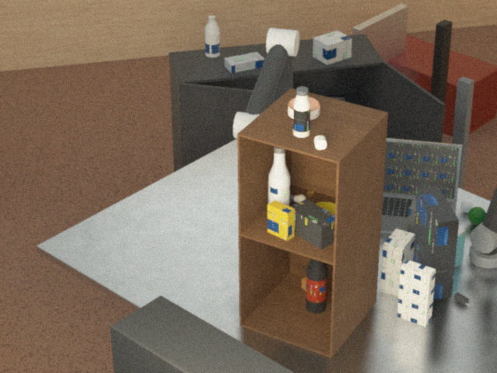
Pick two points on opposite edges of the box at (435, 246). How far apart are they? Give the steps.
Real span: about 33.4 cm
Endpoints: (434, 298), (437, 186)
Span in the image = sqrt((437 - 434)^2 + (298 - 186)^2) = 112 px
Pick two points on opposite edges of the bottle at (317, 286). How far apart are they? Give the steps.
Real span: about 5.8 cm
Endpoints: (306, 286), (326, 286)
Span in the image = 326 - 306 = 20 px
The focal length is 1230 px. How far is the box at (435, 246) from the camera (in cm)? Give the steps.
Depth = focal length * real span / span in the image = 1230 * 33.4 / 112 = 366.8 cm
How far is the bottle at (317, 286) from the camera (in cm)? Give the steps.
Depth = focal length * real span / span in the image = 1230 * 5.8 / 20 = 356.7 cm
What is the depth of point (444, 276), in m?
3.60
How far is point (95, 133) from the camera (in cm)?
639.6
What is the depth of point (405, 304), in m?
3.53
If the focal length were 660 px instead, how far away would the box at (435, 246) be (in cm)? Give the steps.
Depth = focal length * real span / span in the image = 660 * 33.4 / 112 = 196.8 cm
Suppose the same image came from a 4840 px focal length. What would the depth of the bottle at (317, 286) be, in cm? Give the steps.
Depth = focal length * real span / span in the image = 4840 * 5.8 / 20 = 1403.6 cm
